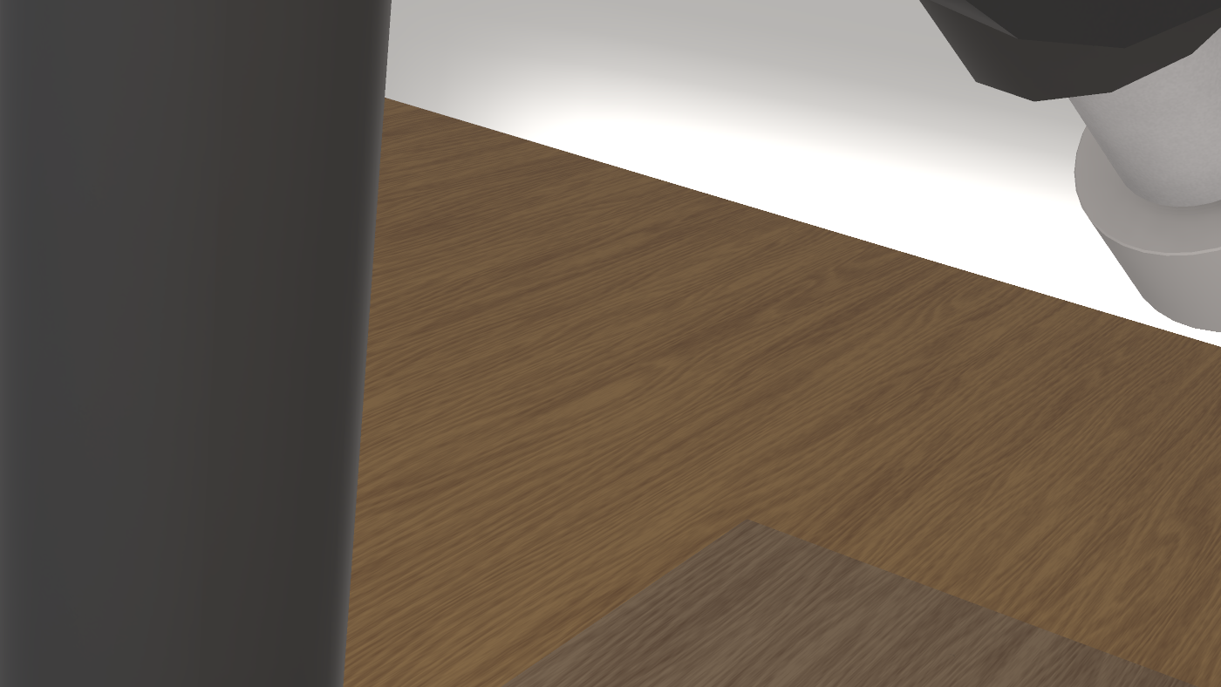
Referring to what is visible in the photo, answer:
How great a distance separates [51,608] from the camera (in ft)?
1.39

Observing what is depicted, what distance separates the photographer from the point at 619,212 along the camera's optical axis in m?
4.81

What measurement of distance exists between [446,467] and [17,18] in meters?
2.83

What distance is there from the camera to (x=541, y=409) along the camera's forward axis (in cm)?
350.6

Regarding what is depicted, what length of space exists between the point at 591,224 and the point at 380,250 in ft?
2.10

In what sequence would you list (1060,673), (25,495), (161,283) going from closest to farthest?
(161,283) < (25,495) < (1060,673)

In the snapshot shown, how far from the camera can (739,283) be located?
4.41m

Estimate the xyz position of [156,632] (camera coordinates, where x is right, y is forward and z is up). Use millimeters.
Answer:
(-96, 421, -61)

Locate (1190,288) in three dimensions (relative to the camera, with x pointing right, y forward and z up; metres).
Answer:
(0.140, 0.481, 0.013)

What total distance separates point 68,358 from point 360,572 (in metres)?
2.44

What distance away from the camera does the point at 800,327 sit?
4.19 metres

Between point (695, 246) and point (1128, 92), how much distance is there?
4.20 metres

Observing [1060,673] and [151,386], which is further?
[1060,673]

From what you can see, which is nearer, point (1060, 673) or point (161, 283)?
point (161, 283)

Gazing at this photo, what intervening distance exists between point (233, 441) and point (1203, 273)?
0.23 meters

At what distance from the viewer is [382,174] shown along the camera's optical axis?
4783 millimetres

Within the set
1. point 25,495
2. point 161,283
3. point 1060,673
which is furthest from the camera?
point 1060,673

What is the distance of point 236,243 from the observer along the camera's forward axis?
394 millimetres

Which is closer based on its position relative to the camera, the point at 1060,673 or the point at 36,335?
the point at 36,335

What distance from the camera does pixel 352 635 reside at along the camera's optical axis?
263.2cm

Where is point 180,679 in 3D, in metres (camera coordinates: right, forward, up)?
(-0.092, 0.426, -0.072)

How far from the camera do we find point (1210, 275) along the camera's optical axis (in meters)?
0.47

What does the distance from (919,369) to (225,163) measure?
373.6 centimetres
